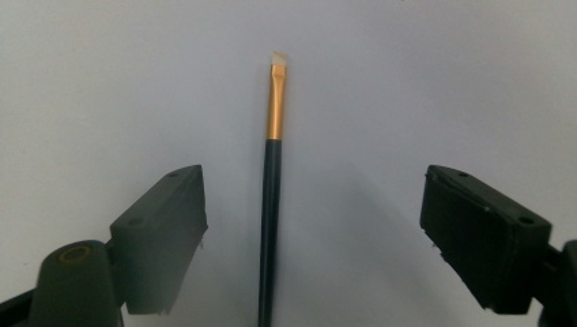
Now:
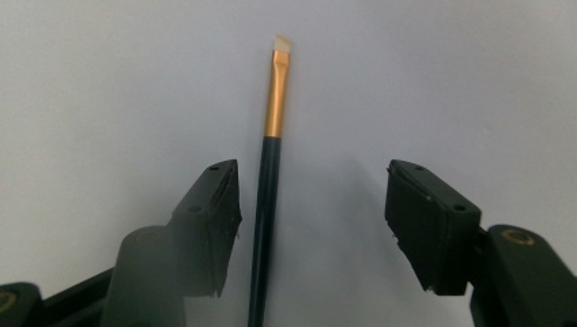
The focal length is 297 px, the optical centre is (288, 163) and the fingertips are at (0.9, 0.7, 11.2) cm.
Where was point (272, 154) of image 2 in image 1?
[274, 156]
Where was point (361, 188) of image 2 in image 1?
[367, 197]
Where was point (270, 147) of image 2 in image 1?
[272, 149]
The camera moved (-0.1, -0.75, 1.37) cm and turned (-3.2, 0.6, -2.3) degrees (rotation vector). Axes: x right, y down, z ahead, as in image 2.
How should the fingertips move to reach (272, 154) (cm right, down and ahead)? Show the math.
In image 1: (274, 156)
Lens distortion: small
With the camera's turn undone = (274, 156) rotated by (3.2, -0.6, 2.3) degrees = (271, 139)
Disparity in y = 139 - 154 = -15 px
Pixels from centre = 139 - 163 = -24 px
Depth = (focal length * move down - pixels from centre * move ahead) / disparity = (297 * (-0.75) - (-24) * 1.37) / (-15) = (-222.75 - (-32.88)) / (-15) = -189.87 / (-15) = 12.7 cm
Right of the camera = (x - centre x) * depth / focal length = (272 - 288) * 12.7 / 297 = -0.7 cm
Down from the camera = (y - centre y) * depth / focal length = (154 - 163) * 12.7 / 297 = -0.4 cm
Offset = (right, down, depth) - fingertips = (-0.7, -0.4, 12.7) - (0.9, 0.7, 11.2) = (-1.6, -1.1, 1.5) cm
Would the fingertips close on that exact spot? no
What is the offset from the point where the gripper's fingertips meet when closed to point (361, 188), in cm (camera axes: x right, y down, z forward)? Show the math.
In image 1: (367, 197)
Lens distortion: small
With the camera's turn undone = (367, 197) rotated by (3.2, -0.6, 2.3) degrees = (362, 183)
Disparity in y = 183 - 188 = -5 px, too small to triangulate
Estimated depth: about 12.6 cm
Right of the camera = (x - centre x) * depth / focal length = (361 - 288) * 12.6 / 297 = 3.1 cm
Down from the camera = (y - centre y) * depth / focal length = (188 - 163) * 12.6 / 297 = 1.1 cm
Offset = (right, down, depth) - fingertips = (3.1, 1.1, 12.6) - (0.9, 0.7, 11.2) = (2.2, 0.4, 1.4) cm
Would the fingertips close on that exact spot? maybe
